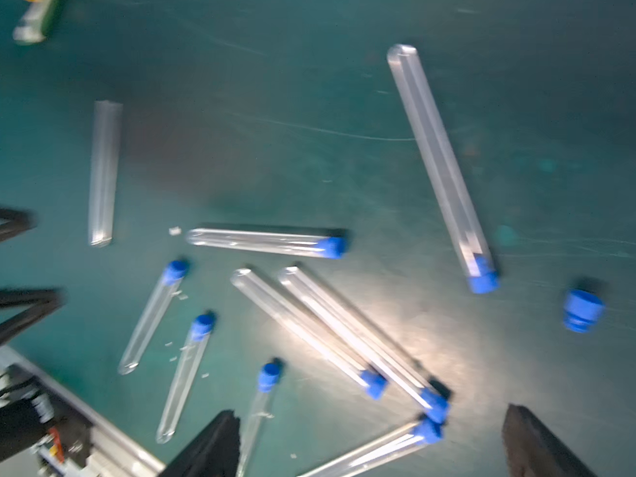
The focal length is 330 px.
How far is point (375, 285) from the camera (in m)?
0.250
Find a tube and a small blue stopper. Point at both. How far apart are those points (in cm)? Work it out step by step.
Tube: at (460, 216), depth ≈ 21.7 cm
Small blue stopper: at (375, 380), depth ≈ 25.2 cm
Difference in the image plane ≈ 12.7 cm
Depth difference = 25.2 − 21.7 = 3.5 cm
Total distance = √(difference in the image plane² + depth difference²) = √(12.7² + 3.5²) = 13.2 cm
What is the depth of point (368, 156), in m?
0.241
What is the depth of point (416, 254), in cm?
23.5
